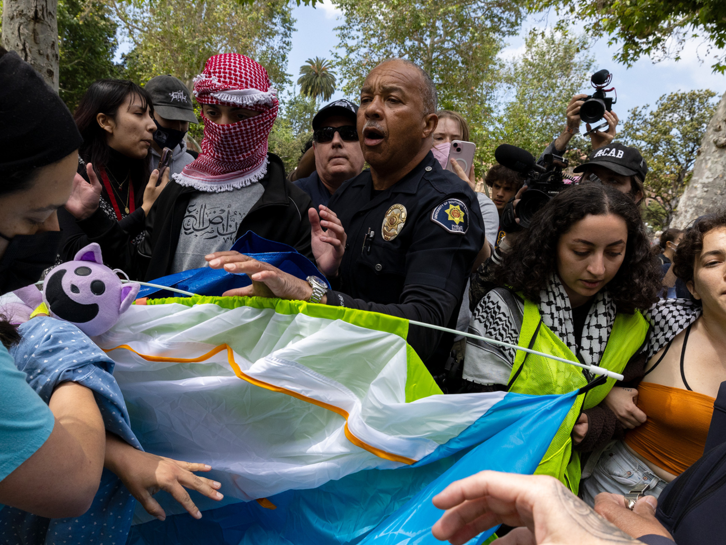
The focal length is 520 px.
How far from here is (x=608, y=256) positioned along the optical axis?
2.32 m

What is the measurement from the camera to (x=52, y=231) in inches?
47.4

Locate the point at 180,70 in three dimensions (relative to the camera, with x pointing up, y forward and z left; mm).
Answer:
(7707, 19539, 6992)

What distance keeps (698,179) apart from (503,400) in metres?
8.97

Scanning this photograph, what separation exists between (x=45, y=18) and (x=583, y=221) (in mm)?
4085

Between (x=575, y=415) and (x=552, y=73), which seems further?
(x=552, y=73)

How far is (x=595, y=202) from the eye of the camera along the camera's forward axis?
7.73 feet

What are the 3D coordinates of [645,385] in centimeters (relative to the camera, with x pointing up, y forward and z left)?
(-48, 230, -118)

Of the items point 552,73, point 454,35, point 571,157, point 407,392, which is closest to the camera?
point 407,392

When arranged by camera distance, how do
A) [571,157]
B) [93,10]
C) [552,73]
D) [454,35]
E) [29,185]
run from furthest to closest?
[552,73]
[454,35]
[93,10]
[571,157]
[29,185]

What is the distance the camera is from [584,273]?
228 centimetres

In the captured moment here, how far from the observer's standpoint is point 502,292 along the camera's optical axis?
2.38 meters

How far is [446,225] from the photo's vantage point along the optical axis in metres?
2.16

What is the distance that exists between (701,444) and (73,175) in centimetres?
236

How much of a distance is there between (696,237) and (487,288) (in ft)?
3.06

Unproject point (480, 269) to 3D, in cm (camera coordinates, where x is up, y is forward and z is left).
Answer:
(2, 270, -59)

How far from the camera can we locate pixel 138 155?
347 cm

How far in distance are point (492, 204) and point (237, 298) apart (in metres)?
2.20

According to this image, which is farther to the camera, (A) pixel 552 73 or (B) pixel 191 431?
(A) pixel 552 73

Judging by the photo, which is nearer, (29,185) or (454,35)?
(29,185)

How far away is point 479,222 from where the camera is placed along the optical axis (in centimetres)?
241

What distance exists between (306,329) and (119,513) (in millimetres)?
801

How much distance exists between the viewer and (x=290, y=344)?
1717mm
